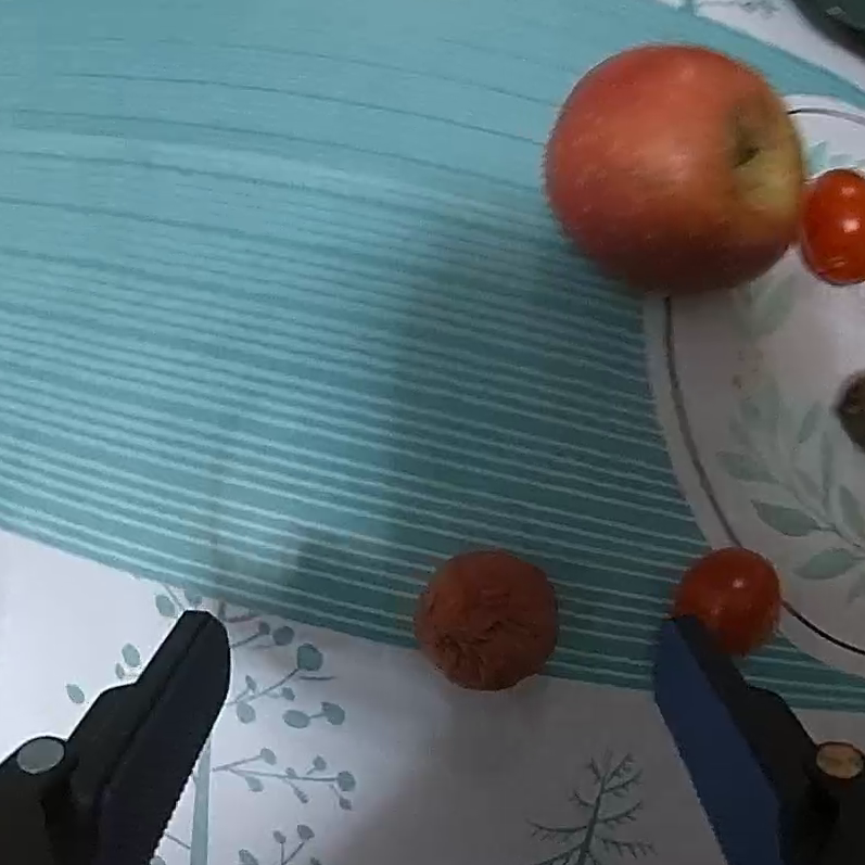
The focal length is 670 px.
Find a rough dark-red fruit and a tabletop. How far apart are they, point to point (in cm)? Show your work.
Rough dark-red fruit: pixel (487, 619), depth ≈ 13.7 cm
Tabletop: pixel (1, 690), depth ≈ 14.8 cm
Gap across the image ≈ 13.4 cm
Depth gap = 14.8 − 13.7 = 1.1 cm
Straight-line distance = √(gap across the image² + depth gap²) = √(13.4² + 1.1²) = 13.4 cm
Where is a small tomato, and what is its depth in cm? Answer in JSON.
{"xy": [727, 599], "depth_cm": 14.5}
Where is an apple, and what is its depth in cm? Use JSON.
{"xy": [673, 166], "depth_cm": 12.4}
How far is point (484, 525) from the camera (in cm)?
16.4
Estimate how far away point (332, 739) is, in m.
0.154
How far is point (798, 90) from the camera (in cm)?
19.5
